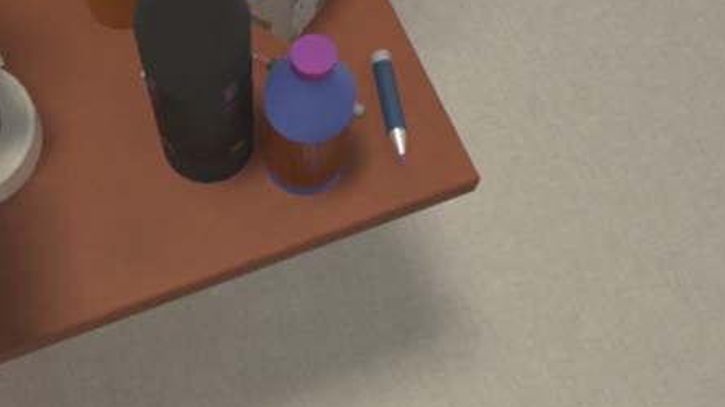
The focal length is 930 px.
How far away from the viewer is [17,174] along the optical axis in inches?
27.71

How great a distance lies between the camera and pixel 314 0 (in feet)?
2.562

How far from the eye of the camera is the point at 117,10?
755 millimetres

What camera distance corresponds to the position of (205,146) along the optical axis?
675 millimetres

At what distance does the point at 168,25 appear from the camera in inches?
21.46

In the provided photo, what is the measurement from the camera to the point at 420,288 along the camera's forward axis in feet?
4.839

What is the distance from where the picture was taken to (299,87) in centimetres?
61.5
